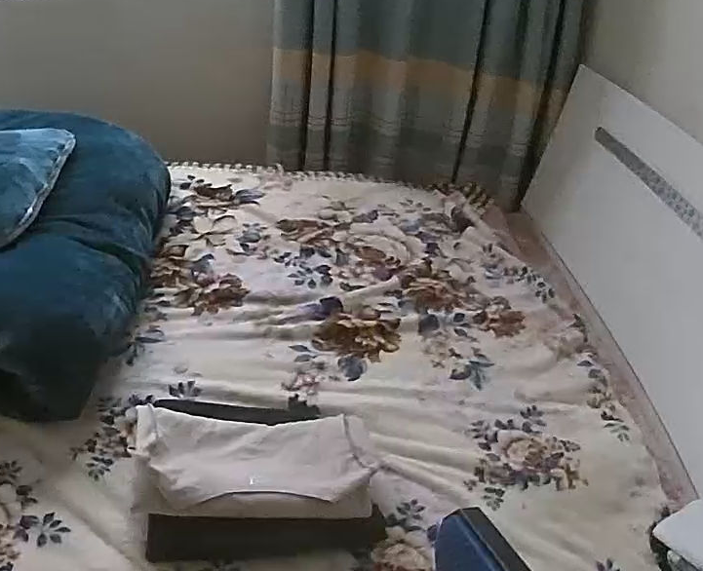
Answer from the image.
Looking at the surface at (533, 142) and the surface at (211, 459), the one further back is the surface at (533, 142).
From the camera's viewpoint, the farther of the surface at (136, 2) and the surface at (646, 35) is the surface at (136, 2).
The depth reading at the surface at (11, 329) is 64.2 cm.
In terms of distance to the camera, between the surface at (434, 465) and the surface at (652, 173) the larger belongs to the surface at (652, 173).
